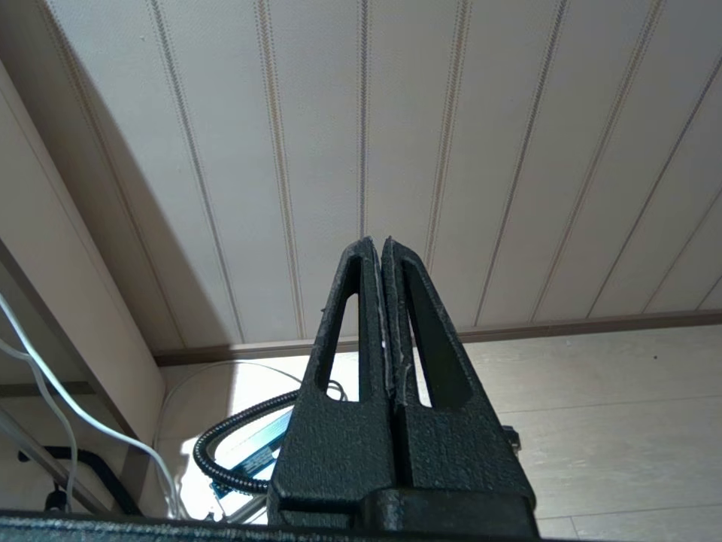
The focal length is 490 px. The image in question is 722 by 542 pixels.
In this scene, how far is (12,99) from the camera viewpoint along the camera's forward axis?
531 mm

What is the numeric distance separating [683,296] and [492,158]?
0.488 m

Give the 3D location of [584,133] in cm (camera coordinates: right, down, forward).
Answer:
(28.4, -17.5, 62.8)

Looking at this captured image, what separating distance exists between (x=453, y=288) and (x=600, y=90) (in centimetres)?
38.6

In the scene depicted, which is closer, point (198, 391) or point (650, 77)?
point (650, 77)

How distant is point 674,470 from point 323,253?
0.611m

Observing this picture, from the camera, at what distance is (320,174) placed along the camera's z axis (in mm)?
676

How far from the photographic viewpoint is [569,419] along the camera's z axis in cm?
78.0

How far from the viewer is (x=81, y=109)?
590mm

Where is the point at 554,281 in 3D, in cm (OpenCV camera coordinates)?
(33.0, 1.7, 84.3)

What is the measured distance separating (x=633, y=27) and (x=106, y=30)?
58.0 centimetres

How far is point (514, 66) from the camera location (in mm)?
565

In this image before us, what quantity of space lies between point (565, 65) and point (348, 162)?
28.4 cm

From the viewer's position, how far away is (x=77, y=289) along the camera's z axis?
628mm

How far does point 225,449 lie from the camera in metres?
0.801

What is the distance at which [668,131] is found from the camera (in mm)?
625

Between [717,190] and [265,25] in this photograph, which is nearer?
[265,25]

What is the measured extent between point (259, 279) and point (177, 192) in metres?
0.215

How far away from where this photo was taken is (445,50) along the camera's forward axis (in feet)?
1.812

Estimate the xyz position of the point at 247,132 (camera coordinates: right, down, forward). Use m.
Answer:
(-0.150, -0.182, 0.623)

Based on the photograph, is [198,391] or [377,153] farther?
[198,391]
